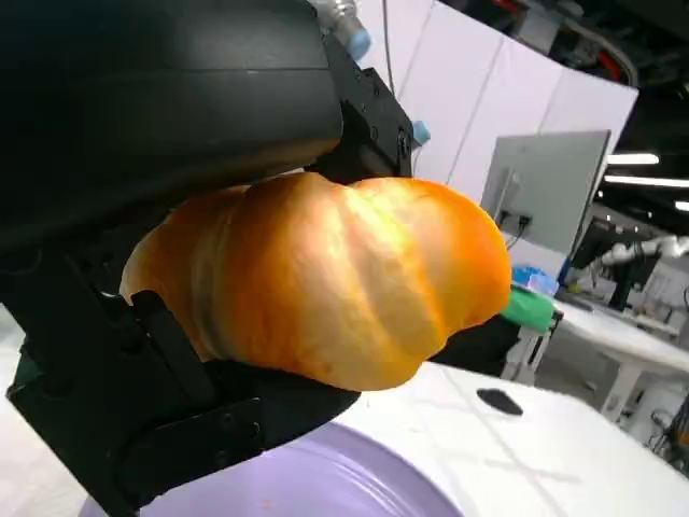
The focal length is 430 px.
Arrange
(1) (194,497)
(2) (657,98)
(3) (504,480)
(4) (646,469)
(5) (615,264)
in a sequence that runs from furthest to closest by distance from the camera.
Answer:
(2) (657,98)
(5) (615,264)
(4) (646,469)
(3) (504,480)
(1) (194,497)

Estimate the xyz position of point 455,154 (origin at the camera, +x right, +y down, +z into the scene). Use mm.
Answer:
(505, -507, 2027)

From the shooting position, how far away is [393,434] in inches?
14.32

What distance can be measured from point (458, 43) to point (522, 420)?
1.893 m

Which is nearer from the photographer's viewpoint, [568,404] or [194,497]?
[194,497]

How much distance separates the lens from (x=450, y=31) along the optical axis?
1912 millimetres

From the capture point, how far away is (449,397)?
1.554ft

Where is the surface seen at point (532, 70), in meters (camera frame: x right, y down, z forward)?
(0.873, -0.913, 2.016)

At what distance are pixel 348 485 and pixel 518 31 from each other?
9.829 ft

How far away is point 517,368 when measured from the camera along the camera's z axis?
2.793 feet

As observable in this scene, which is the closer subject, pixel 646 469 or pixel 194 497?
pixel 194 497

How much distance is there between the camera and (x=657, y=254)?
5.659ft

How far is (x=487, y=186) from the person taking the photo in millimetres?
1571

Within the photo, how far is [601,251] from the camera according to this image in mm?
2019

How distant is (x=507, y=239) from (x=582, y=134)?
0.387 m

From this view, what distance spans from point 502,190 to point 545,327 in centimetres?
72.4

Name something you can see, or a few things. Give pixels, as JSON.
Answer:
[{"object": "roll", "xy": [335, 279]}]

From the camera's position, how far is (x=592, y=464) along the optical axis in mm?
429
